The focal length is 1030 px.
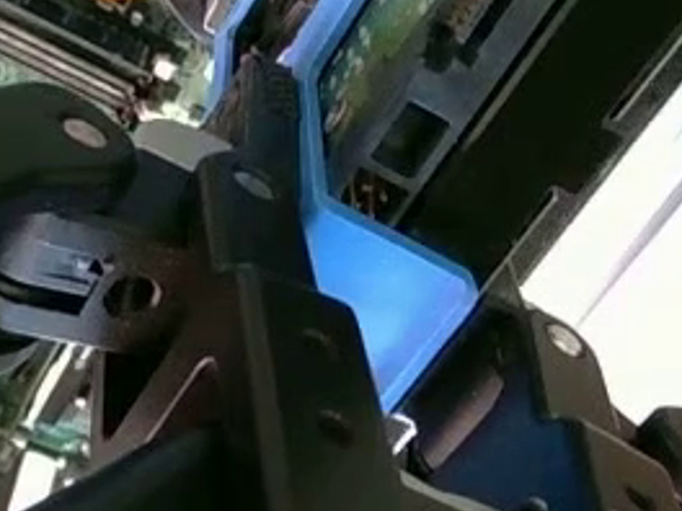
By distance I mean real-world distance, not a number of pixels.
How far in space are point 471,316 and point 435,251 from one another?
0.011 metres

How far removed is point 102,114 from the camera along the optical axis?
0.112 metres

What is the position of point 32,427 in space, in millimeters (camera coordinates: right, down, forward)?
(-120, 67, 390)

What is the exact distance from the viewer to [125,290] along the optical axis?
10.8cm

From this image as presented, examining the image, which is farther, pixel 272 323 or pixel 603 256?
pixel 603 256

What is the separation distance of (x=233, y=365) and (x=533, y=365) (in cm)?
4.5

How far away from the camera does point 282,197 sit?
11.8 cm

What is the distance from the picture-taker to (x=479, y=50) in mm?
130

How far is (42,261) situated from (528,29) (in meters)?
0.066

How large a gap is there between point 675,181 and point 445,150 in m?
0.342

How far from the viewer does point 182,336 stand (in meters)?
0.100

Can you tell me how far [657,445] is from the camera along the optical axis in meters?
0.117

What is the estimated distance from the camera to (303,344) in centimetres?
8.9

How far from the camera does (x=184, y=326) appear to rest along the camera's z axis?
0.100m

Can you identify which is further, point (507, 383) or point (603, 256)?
point (603, 256)

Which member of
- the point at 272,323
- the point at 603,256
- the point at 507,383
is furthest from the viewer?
the point at 603,256

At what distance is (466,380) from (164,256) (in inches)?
1.65

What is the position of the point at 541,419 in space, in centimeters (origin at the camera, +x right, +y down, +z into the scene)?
(2.1, 1.7, 11.0)

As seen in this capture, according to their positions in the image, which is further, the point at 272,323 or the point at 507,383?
the point at 507,383

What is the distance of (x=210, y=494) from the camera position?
0.078 metres

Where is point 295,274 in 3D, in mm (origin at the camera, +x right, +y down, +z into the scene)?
(-5, 2, 105)

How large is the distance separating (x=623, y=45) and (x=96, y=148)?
2.64 inches

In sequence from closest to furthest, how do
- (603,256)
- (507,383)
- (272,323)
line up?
1. (272,323)
2. (507,383)
3. (603,256)
